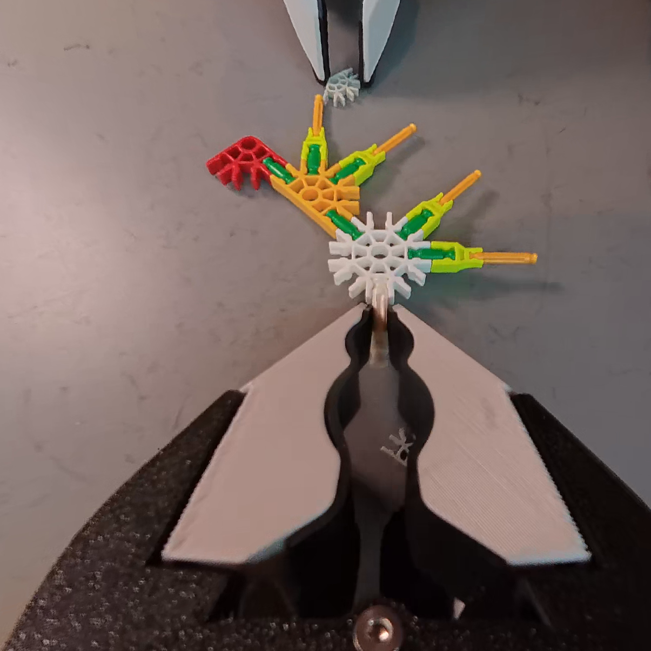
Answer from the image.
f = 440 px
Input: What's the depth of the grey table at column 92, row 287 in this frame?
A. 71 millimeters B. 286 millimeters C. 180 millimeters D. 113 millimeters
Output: C
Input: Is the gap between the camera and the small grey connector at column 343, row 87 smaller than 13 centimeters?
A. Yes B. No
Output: B
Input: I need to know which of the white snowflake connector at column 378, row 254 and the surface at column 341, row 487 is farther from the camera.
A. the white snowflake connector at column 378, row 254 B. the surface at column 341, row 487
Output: A
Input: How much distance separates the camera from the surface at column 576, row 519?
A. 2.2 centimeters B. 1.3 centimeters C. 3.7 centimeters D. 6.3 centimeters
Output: D
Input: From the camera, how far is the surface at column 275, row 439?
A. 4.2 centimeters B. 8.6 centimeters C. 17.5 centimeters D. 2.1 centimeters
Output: B
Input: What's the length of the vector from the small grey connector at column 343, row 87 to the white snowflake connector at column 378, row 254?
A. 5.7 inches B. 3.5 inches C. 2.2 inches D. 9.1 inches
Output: B
